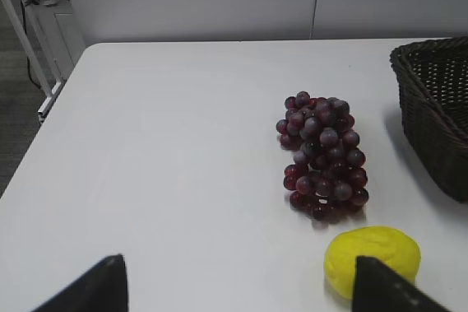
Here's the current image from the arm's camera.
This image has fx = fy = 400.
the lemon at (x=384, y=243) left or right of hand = right
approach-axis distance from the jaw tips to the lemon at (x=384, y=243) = 8 inches
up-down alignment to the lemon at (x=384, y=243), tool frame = down 4 inches
